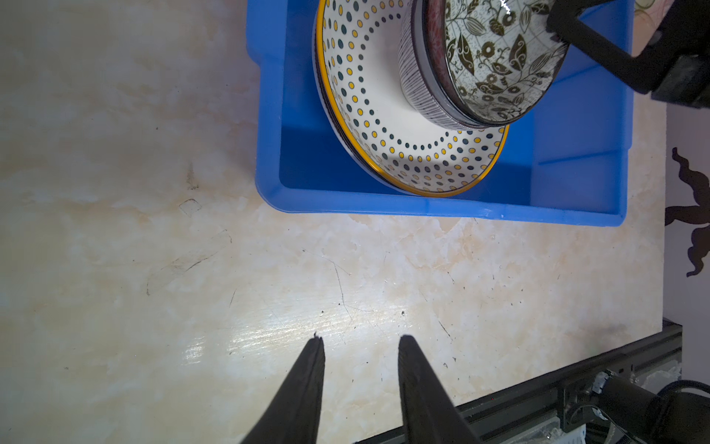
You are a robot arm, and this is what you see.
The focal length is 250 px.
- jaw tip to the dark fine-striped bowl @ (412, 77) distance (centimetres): 16.8
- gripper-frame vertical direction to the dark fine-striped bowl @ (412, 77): up
